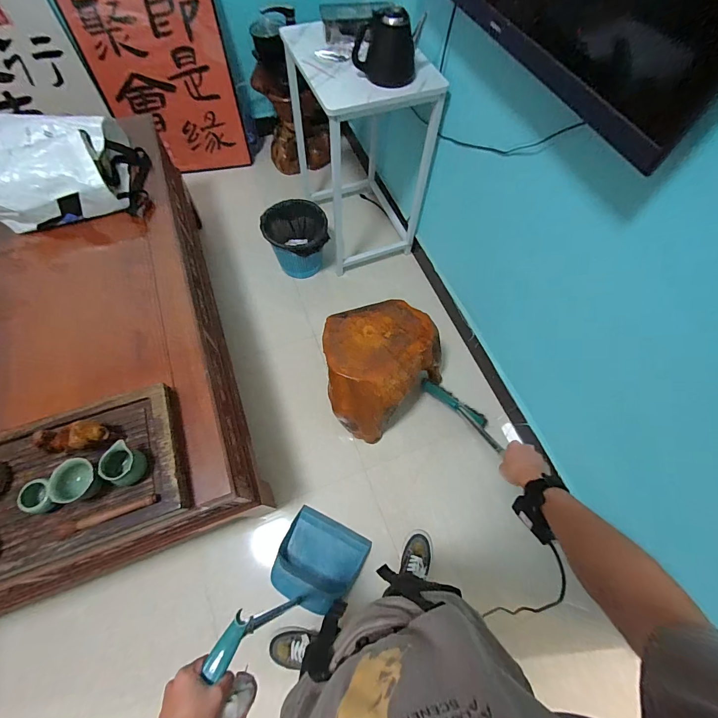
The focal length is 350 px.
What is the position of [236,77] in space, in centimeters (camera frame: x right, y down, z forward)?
(-58.9, -135.2, 169.8)

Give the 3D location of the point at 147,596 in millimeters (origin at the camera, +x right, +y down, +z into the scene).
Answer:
(-678, 762, 1133)

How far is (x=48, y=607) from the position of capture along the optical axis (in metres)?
1.096

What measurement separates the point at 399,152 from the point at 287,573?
1.651 m

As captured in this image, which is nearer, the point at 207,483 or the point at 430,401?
the point at 207,483

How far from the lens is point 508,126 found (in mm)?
957

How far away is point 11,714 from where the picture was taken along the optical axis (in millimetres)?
1035

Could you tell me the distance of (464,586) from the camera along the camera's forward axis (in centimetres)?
123.0

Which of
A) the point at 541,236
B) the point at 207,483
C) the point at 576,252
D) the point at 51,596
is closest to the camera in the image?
the point at 207,483

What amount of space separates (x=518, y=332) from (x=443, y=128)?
28.70 inches

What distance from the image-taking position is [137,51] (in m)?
1.434

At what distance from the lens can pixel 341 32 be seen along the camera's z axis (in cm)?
107.7

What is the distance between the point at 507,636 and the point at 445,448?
60.5cm

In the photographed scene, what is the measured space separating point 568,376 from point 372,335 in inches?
23.91

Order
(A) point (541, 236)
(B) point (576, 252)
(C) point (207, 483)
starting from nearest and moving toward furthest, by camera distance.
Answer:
1. (C) point (207, 483)
2. (B) point (576, 252)
3. (A) point (541, 236)

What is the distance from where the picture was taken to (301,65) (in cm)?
109.9

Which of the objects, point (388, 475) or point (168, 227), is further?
point (388, 475)

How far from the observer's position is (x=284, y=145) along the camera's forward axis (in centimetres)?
182.6

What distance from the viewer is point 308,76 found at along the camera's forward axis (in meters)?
1.068

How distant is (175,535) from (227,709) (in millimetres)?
554

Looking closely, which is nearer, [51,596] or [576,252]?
[576,252]

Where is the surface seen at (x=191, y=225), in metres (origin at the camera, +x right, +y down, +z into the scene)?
(-0.646, -0.518, 1.364)

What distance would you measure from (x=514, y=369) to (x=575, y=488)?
1.443 feet
